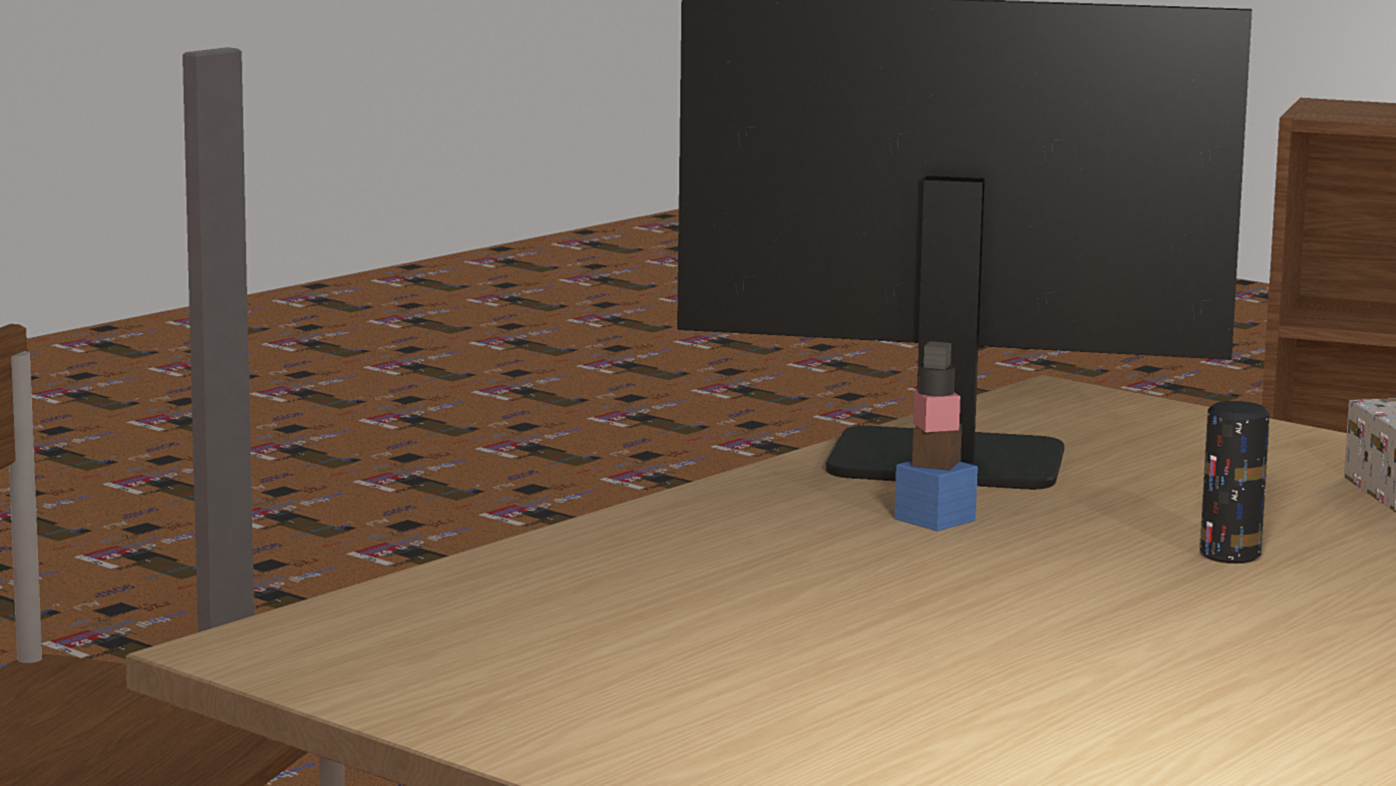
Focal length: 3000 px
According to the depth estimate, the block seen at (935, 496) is 2.67m from the camera.
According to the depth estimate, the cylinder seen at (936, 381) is 2.67m from the camera.
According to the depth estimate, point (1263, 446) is 2.57m from the camera.
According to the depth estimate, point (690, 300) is 2.92m from the camera.
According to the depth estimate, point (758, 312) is 2.91m from the camera.
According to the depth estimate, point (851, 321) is 2.89m from the camera.
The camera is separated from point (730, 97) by 2.86m.
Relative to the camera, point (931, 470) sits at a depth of 2.68m.
